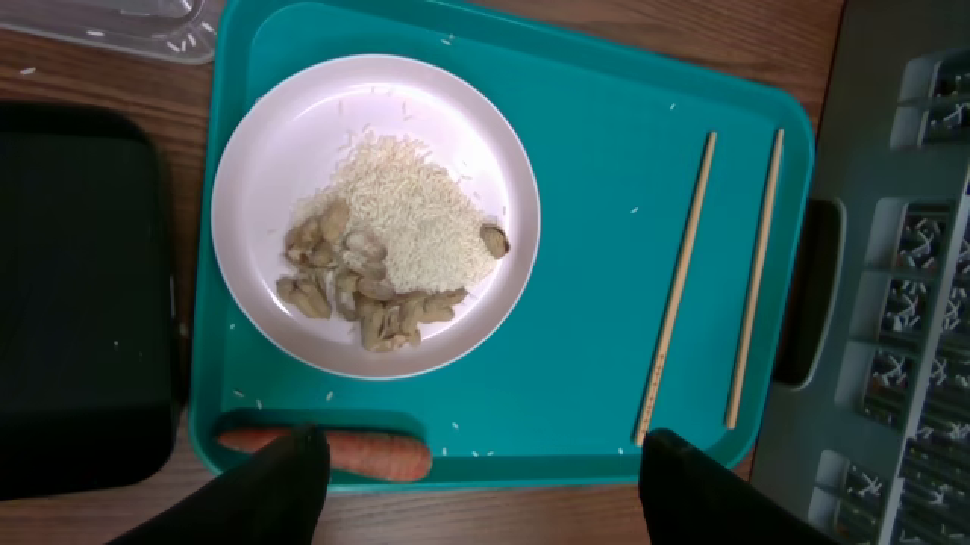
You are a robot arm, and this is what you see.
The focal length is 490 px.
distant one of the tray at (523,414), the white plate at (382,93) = tray
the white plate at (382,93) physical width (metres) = 0.186
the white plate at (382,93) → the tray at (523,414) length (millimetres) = 231
